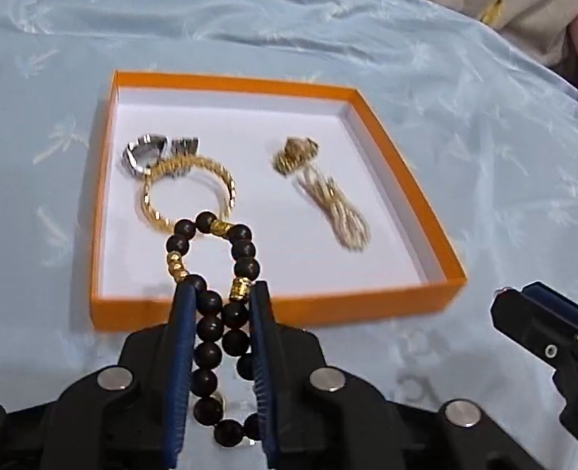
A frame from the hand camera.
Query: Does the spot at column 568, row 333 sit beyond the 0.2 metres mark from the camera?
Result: No.
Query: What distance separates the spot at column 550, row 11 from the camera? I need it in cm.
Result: Around 58.0 centimetres.
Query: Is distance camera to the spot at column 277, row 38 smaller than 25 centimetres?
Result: No.
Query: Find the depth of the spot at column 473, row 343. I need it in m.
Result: Around 0.259 metres.
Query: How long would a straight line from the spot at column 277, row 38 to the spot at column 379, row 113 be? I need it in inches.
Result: Around 5.5 inches.
